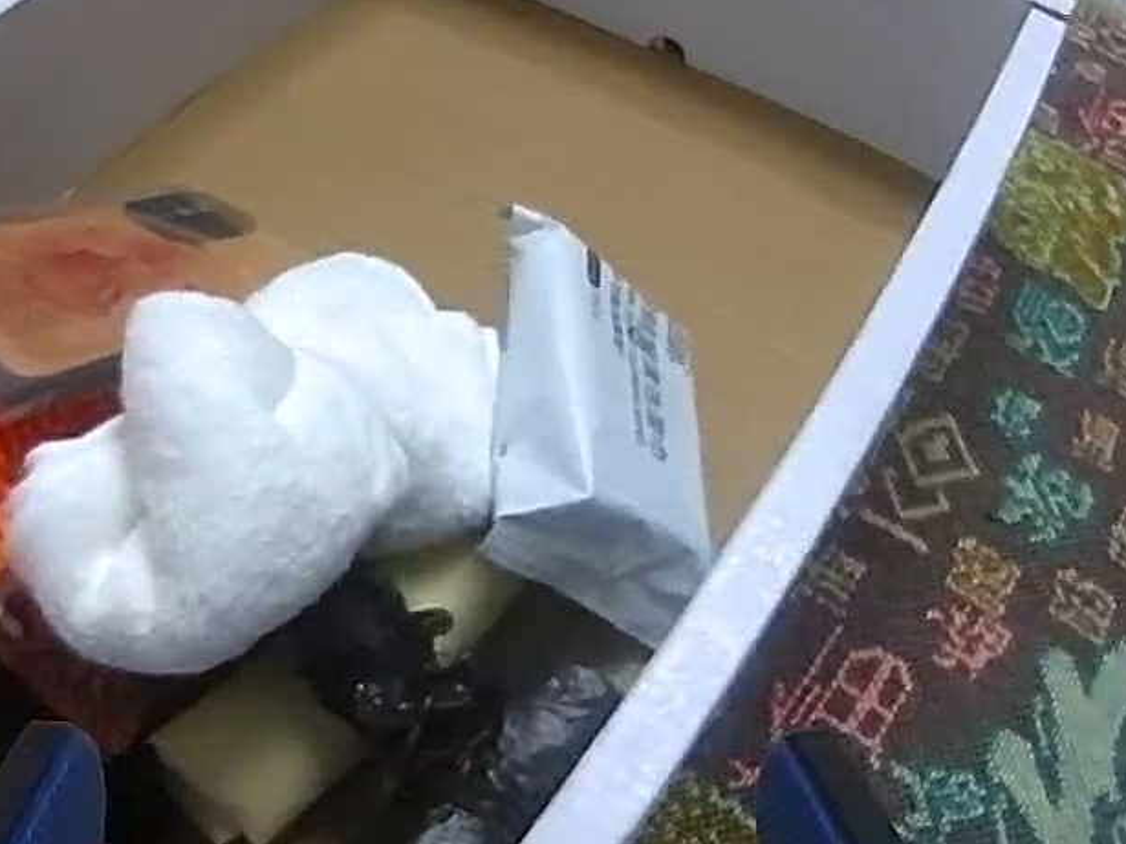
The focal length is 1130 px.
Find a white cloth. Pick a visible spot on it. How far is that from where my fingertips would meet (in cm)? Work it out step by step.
Where the fingertips would meet: pixel (428, 759), depth ≈ 12.9 cm
White cloth: pixel (297, 429), depth ≈ 23.1 cm
Ahead = object depth − fingertip depth = 23.1 − 12.9 = 10.2 cm
Right of the fingertips ≈ -2.6 cm
Down from the fingertips ≈ -4.0 cm
Straight-line distance = √(ahead² + right² + down²) = √(10.2² + (-2.6)² + (-4.0)²) = 11.3 cm
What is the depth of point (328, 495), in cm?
23.1
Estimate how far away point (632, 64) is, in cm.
45.5
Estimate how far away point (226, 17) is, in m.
0.434
